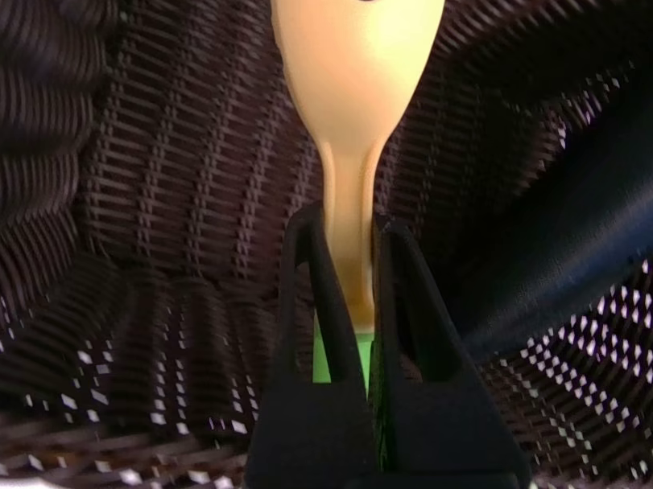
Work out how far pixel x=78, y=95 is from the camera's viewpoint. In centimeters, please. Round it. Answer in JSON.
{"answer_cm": 17}
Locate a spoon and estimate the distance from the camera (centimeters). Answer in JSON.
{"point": [359, 71], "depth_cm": 11}
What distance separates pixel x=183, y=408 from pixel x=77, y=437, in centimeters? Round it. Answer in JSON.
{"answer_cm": 3}
